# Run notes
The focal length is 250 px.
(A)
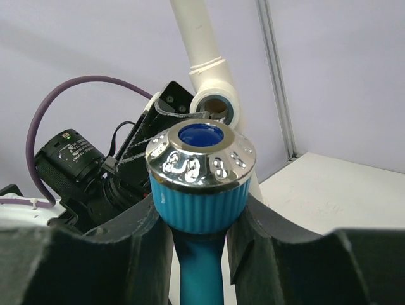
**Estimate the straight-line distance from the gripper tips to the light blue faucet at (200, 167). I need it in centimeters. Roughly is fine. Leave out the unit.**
7

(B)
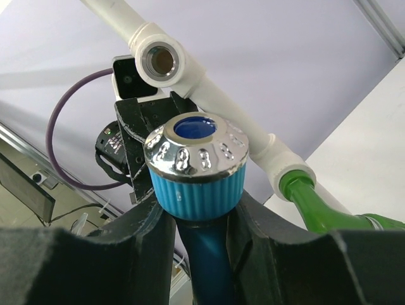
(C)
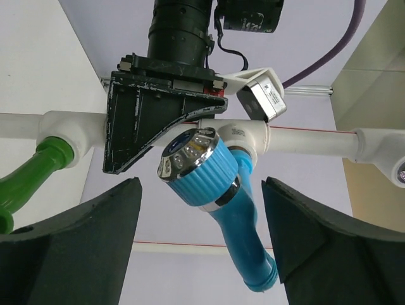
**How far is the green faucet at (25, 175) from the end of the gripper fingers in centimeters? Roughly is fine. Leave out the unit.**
12

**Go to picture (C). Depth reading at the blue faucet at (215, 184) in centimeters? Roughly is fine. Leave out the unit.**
13

